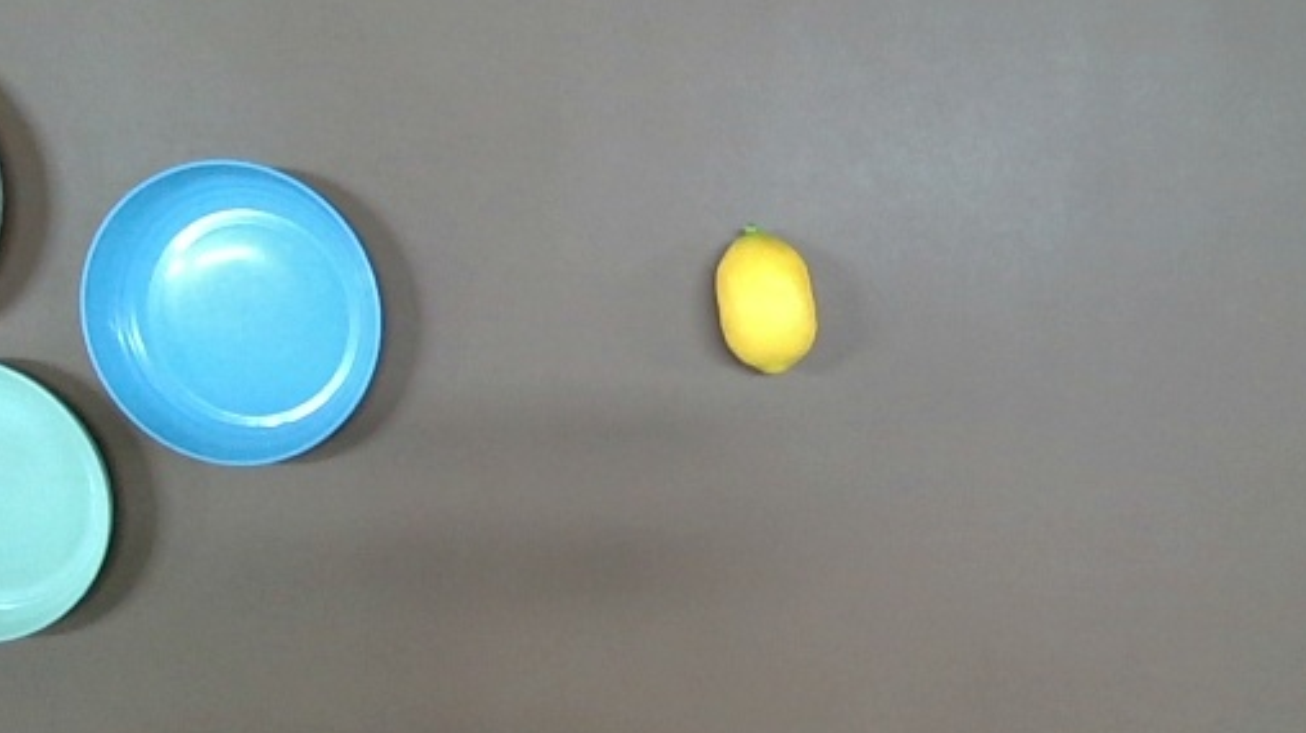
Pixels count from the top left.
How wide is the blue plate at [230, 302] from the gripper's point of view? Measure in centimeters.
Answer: 19.4 cm
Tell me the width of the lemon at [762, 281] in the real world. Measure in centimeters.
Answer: 5.7 cm
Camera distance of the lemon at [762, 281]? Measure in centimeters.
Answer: 59.2 cm
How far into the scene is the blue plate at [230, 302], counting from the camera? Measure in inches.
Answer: 25.9 in
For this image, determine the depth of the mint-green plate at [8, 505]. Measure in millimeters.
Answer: 678 mm
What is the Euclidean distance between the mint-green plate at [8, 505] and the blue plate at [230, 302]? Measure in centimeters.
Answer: 21.6 cm
